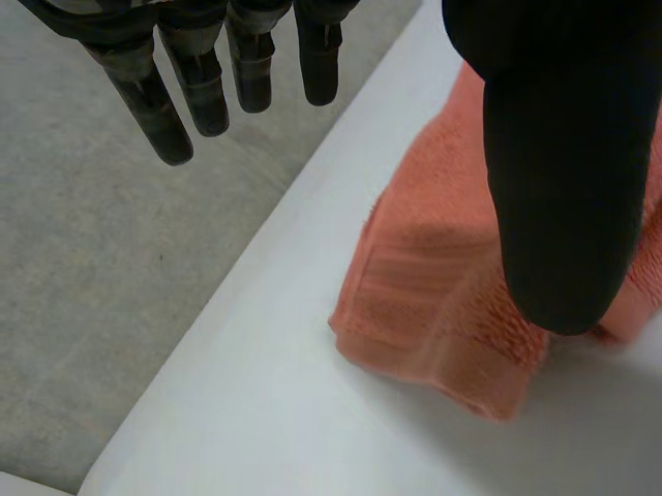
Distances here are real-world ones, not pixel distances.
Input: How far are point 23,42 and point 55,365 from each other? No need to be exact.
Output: 44 centimetres.
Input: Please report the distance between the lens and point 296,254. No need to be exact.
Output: 48 centimetres.
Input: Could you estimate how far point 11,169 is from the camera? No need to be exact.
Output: 54 centimetres.
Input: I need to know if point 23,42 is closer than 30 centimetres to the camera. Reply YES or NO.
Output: NO.
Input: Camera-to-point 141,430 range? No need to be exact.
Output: 53 centimetres.
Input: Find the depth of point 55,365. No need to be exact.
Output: 58 centimetres.
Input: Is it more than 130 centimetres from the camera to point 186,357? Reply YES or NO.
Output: NO.
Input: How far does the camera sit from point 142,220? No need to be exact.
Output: 61 centimetres.
